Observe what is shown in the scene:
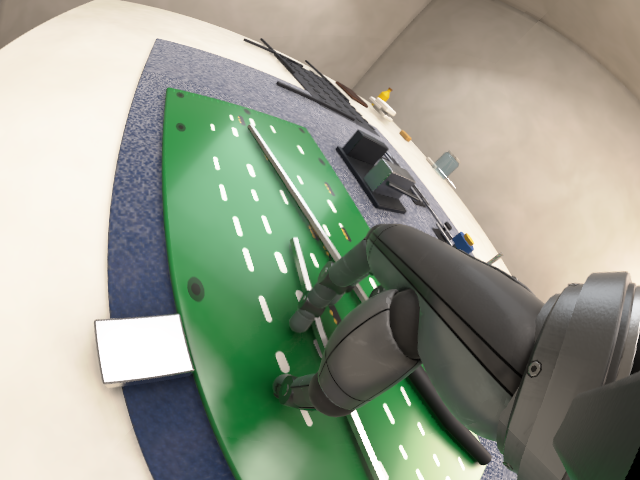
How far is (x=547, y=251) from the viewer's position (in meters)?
1.30

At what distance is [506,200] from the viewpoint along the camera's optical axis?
1526mm

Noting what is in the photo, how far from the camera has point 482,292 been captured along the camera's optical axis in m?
0.06

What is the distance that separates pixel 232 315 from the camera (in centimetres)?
18.5

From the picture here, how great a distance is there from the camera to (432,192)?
974 millimetres

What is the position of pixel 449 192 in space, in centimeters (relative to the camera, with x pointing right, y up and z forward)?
(71.5, 26.2, 130.2)

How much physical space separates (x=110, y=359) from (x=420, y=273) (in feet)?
0.54

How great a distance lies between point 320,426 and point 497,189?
198.1 centimetres

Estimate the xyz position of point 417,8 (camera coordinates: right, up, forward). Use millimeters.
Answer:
(1016, 2412, 1817)

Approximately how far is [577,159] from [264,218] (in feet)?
6.78

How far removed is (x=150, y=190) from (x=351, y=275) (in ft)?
0.66

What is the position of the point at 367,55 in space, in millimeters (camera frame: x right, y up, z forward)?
(499, 1939, 2233)

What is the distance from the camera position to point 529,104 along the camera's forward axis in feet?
4.30

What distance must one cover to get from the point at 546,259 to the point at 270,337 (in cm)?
193.6

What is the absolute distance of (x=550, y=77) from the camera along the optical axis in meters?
1.13

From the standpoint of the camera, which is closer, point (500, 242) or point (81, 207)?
point (81, 207)

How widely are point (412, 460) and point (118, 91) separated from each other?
1.944 feet

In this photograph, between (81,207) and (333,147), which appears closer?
(81,207)

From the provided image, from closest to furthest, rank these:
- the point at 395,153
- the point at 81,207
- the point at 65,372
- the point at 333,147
the point at 65,372, the point at 81,207, the point at 333,147, the point at 395,153

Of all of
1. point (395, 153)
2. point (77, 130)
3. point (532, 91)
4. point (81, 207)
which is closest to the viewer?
point (81, 207)

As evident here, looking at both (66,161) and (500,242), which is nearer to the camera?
(66,161)

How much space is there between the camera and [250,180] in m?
0.30

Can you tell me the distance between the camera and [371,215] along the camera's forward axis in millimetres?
457
